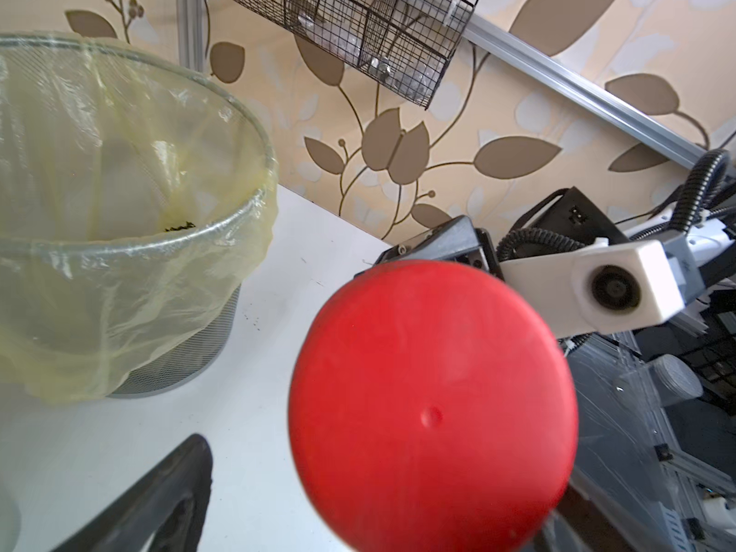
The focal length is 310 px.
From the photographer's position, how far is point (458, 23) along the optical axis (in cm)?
48.6

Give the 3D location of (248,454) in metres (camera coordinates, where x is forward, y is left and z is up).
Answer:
(0.382, 0.149, -0.208)

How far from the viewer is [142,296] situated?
0.685 ft

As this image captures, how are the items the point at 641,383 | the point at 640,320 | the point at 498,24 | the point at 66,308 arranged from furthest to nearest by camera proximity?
the point at 641,383 > the point at 498,24 > the point at 66,308 > the point at 640,320

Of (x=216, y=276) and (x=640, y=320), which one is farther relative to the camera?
(x=216, y=276)

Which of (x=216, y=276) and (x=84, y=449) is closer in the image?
(x=216, y=276)

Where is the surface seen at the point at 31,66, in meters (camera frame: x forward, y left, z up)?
(0.275, 0.306, 0.178)

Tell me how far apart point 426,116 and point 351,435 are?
2.124 ft

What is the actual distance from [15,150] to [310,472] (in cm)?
40.1

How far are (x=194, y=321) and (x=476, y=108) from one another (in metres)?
0.58

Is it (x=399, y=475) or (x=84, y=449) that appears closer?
(x=399, y=475)

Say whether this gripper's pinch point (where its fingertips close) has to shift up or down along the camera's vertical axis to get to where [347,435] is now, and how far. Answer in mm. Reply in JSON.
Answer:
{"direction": "up", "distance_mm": 17}

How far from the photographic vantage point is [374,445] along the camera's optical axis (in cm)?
6.8

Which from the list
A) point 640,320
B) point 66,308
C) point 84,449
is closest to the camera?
point 640,320

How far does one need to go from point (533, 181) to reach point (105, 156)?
2.258 feet

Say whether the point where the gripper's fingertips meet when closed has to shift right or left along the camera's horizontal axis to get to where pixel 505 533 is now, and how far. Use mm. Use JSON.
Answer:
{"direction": "right", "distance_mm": 30}

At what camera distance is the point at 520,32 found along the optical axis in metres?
0.49

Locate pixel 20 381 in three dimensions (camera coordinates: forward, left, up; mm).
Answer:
(207, 237, -67)

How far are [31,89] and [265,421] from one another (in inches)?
15.96

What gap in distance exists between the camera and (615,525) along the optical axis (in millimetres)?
63

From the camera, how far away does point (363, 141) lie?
68.0 cm

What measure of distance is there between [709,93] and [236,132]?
689 millimetres

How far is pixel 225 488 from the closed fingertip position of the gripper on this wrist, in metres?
0.35

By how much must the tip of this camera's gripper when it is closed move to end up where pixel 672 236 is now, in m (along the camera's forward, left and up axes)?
(0.057, -0.150, 0.069)

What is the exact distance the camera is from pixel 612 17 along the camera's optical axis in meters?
0.46

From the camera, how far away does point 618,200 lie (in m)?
0.60

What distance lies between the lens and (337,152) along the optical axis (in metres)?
0.71
